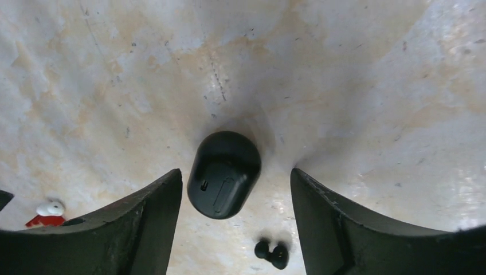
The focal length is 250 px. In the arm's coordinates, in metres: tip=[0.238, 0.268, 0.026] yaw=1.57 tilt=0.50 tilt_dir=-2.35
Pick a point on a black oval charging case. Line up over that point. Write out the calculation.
Black oval charging case: at (227, 166)
Going straight down, the gripper lands at: (236, 173)
Gap right in the image: about -0.001 m
Gap up in the image: about 0.013 m
Image right, in the arm's axes = (cos(yaw), sin(yaw)) = (cos(1.57), sin(1.57)) = (0.001, 1.000)
Image up, in the arm's axes = (-sin(yaw), cos(yaw)) = (-1.000, 0.001)
Move = gap right * image right + gap up * image up = -0.001 * (0.001, 1.000) + 0.013 * (-1.000, 0.001) = (-0.013, -0.001) m
New position = tip + move = (0.238, 0.268) + (-0.013, -0.001) = (0.225, 0.267) m
Distance to move = sqrt((-0.013)^2 + (-0.001)^2) = 0.013 m
Lined up already (within 0.02 m)? 0.013 < 0.02, so yes
